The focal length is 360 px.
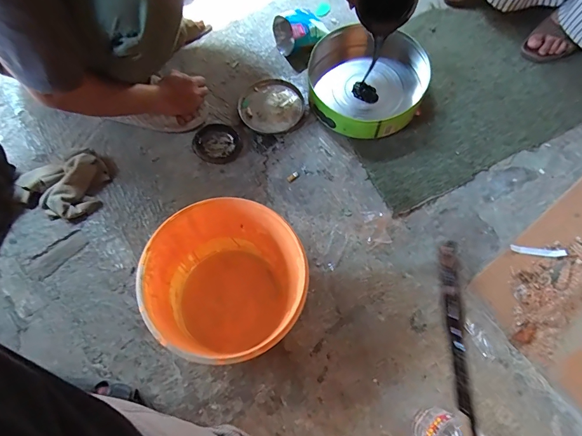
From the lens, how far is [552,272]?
25.50 inches

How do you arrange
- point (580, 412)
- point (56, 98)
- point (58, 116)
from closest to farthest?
point (56, 98) < point (580, 412) < point (58, 116)

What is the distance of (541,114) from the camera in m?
0.771

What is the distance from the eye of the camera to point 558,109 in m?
0.772

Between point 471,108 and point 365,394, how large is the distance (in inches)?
25.33

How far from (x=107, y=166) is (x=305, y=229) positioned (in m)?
0.414

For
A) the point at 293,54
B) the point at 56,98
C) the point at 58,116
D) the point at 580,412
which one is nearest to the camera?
the point at 56,98

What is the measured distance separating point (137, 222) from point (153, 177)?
0.101 m

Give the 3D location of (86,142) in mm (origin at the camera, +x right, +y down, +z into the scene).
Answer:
(-419, -156, 743)

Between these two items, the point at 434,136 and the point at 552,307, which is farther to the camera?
the point at 434,136

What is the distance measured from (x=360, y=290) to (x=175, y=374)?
1.159 feet

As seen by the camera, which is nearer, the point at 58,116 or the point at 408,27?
the point at 58,116

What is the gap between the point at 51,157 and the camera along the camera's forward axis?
0.725m

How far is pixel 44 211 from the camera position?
0.686 metres

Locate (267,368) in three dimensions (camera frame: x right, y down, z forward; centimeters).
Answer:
(-3.9, 25.9, 61.1)

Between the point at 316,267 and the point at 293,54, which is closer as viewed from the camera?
the point at 316,267

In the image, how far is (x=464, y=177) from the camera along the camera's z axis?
740 millimetres

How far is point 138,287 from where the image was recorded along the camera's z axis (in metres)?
0.461

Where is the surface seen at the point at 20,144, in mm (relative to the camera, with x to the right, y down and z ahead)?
(-542, -147, 729)

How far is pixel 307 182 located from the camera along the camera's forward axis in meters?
0.764

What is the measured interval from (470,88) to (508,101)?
3.42 inches

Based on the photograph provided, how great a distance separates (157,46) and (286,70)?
16.62 inches

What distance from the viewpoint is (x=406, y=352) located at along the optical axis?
0.587 m
